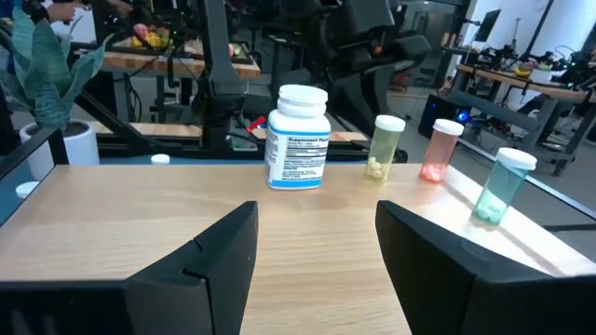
Input: Suppose the white cylindrical bottle at (299, 126) got nudged directly toward the white cap at (516, 158). Would it move to the left or right in the image?
Output: right
Input: If you widened the canvas to add room next to the white cylindrical bottle at (299, 126) on the side away from the white cap at (516, 158), which edge would you extend, left or right?
Output: left
